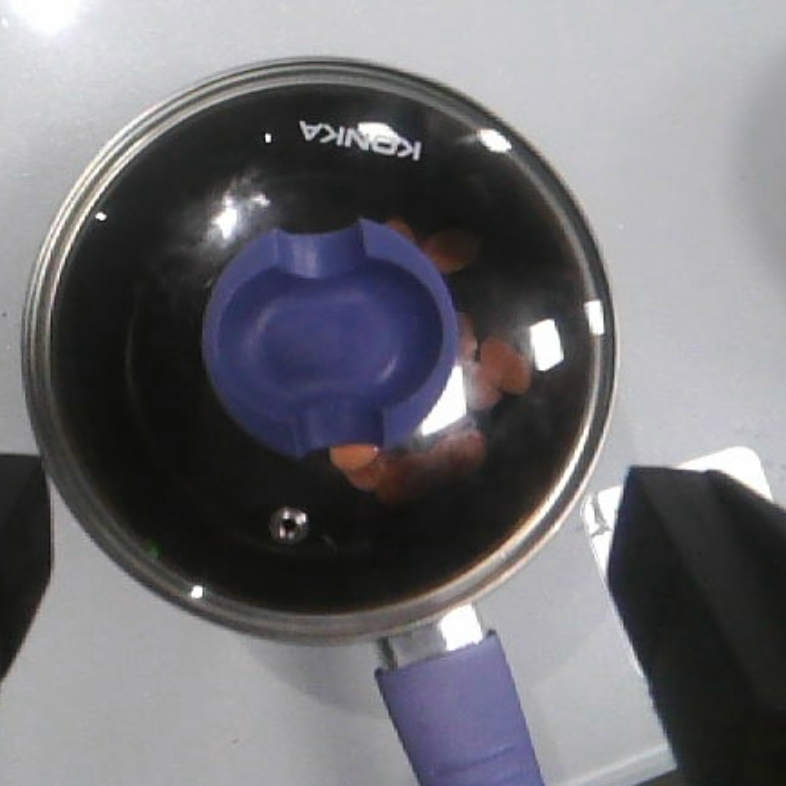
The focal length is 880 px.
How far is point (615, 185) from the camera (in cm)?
35.5
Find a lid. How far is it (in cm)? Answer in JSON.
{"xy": [317, 342], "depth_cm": 21.3}
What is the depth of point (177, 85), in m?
0.35
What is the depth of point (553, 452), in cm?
25.5
